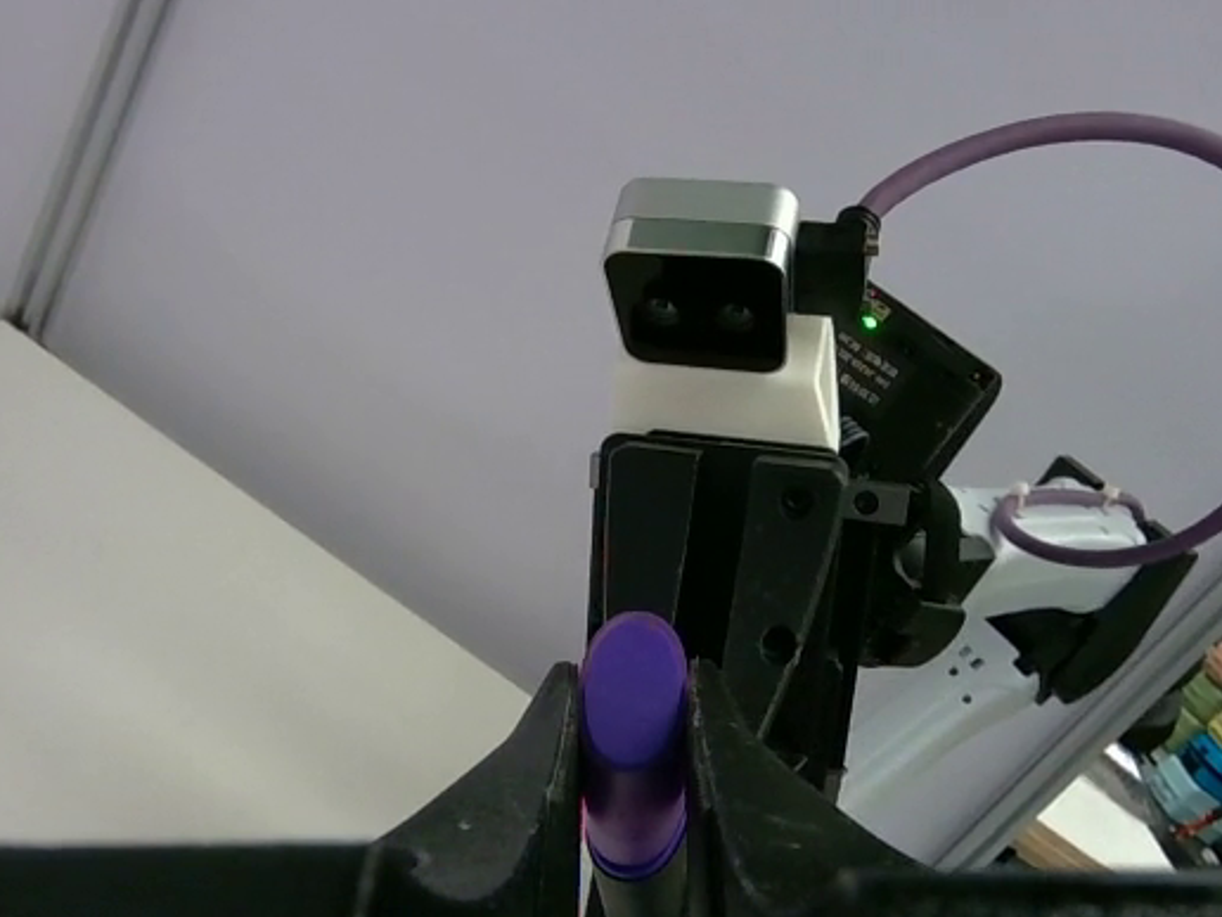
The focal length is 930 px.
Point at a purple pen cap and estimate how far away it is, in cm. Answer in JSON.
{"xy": [633, 664], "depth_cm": 13.2}
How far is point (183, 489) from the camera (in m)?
0.771
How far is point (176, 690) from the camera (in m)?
0.592
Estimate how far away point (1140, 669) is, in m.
0.770
